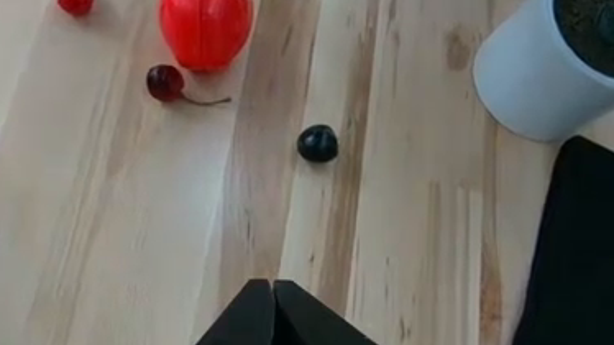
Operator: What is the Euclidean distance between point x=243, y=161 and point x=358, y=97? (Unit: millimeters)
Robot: 98 millimeters
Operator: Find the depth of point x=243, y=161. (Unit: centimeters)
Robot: 34 centimeters
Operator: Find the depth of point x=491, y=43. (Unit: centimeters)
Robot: 41 centimeters
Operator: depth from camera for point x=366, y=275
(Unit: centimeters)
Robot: 33 centimeters
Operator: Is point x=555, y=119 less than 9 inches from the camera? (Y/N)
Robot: N
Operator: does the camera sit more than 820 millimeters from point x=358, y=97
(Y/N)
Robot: N
